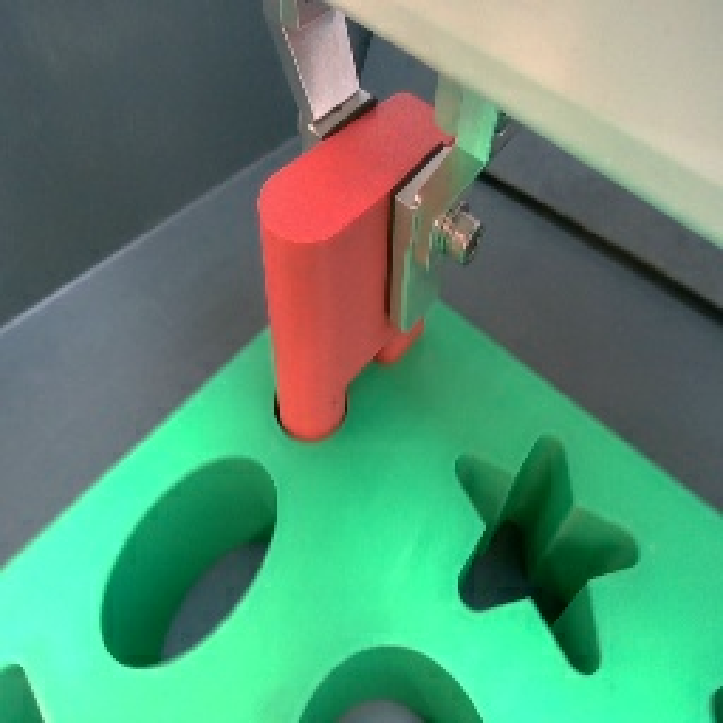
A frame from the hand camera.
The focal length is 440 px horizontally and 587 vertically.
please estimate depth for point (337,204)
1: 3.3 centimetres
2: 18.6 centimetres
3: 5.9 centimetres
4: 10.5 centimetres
4
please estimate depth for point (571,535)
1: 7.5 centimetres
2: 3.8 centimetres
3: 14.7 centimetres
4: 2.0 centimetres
3
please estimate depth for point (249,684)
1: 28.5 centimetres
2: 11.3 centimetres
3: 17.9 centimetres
2
